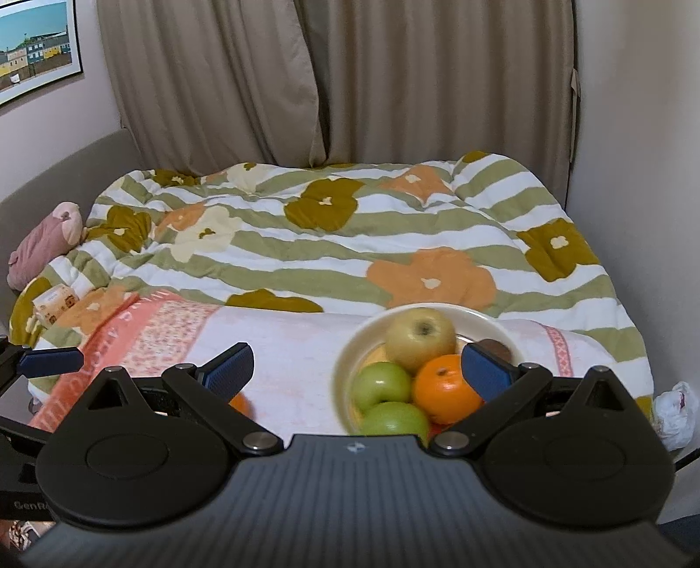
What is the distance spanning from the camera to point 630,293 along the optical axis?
0.74 meters

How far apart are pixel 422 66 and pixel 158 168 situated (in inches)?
56.01

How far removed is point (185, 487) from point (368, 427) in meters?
0.21

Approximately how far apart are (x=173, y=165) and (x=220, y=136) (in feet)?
1.20

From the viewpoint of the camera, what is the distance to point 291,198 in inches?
42.86

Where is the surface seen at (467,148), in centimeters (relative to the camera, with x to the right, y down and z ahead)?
(47.4, -51.3, 124.5)

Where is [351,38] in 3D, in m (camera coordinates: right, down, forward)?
(-0.010, -0.885, 1.014)

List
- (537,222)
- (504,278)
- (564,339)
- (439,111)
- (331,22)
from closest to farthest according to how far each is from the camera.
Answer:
1. (564,339)
2. (504,278)
3. (537,222)
4. (331,22)
5. (439,111)

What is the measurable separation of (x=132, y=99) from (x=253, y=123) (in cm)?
76.1

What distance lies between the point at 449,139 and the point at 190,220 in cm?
105.4

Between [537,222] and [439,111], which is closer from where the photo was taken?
[537,222]

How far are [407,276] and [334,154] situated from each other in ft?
2.50

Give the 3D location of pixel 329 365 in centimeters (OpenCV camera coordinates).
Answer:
(-2.8, 10.4, 35.2)

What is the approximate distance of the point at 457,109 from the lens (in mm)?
1146

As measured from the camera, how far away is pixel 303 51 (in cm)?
95.0

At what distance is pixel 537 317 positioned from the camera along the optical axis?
0.57 m

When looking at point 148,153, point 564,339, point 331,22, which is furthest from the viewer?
point 148,153

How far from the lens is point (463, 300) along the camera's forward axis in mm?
649

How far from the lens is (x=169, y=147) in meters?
1.42

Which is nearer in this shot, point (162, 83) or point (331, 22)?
point (331, 22)

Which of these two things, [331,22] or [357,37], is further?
[357,37]

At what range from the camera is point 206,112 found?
4.162ft

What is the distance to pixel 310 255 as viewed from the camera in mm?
837
